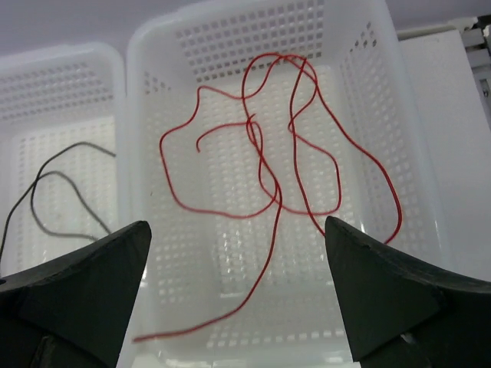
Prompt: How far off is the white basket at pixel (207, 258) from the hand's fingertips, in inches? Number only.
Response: 9.0

